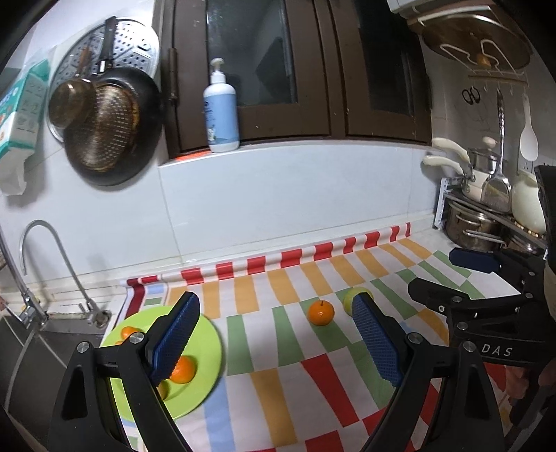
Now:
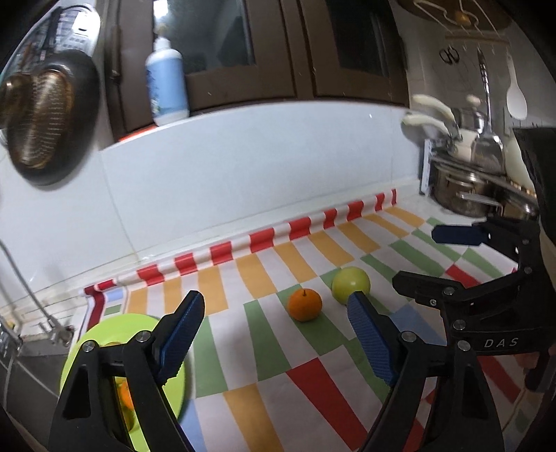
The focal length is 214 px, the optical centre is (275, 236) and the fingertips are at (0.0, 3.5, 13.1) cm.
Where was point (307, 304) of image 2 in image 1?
[323, 312]
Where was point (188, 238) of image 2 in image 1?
[228, 249]
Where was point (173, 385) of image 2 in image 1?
[210, 363]
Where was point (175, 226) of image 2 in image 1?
[219, 238]
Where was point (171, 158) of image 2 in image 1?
[222, 181]
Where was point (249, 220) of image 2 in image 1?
[282, 240]
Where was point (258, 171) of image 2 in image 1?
[294, 200]
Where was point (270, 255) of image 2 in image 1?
[296, 271]
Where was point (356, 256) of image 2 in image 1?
[367, 279]
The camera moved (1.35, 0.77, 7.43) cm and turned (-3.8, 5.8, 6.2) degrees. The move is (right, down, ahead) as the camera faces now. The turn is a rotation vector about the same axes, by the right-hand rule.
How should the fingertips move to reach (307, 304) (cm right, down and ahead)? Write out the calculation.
Match in image 1: (323, 312)
Lens distortion: too large to triangulate
Depth by eye ~ 23.0 cm
Right of the camera ~ 3.6 cm
Down from the camera ~ 7.7 cm
From the fingertips = (right, down, depth) - fingertips = (3.6, 7.7, 23.0) - (0.0, 3.5, 13.1) = (3.6, 4.2, 9.9) cm
If I closed now, would that point be between the fingertips? no
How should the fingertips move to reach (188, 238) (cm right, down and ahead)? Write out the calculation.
Match in image 1: (228, 249)
Lens distortion: too large to triangulate
Depth by eye ~ 34.7 cm
Right of the camera ~ -15.1 cm
Down from the camera ~ 0.4 cm
From the fingertips = (right, down, depth) - fingertips = (-15.1, 0.4, 34.7) - (0.0, 3.5, 13.1) = (-15.1, -3.1, 21.6) cm
If I closed now, would that point be between the fingertips? no
